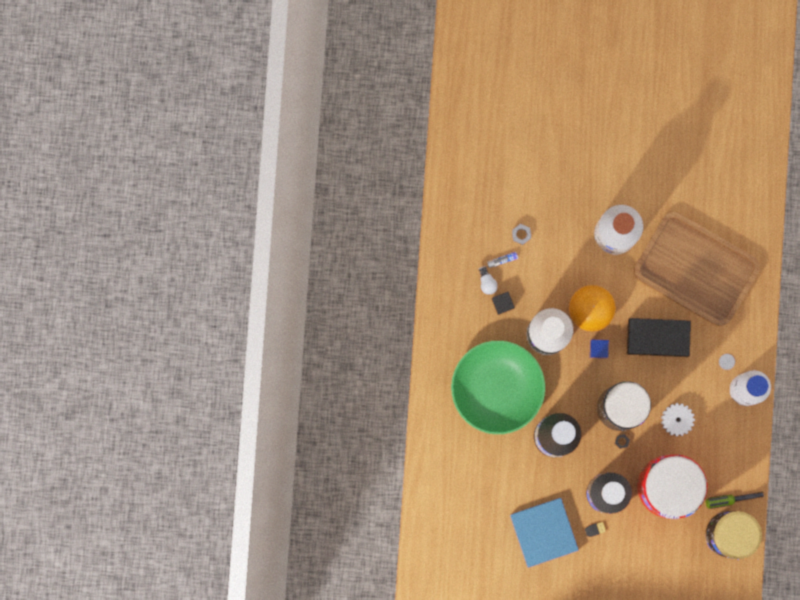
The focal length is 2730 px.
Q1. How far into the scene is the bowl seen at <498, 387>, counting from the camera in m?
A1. 3.92 m

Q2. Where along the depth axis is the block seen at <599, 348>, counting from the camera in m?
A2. 3.90 m

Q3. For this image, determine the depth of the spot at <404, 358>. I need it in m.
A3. 4.80 m

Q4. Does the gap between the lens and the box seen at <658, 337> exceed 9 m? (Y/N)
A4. N

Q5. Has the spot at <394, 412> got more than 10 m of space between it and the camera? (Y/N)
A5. N

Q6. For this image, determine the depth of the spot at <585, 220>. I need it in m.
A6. 3.94 m

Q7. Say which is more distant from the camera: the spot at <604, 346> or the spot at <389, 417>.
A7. the spot at <389, 417>

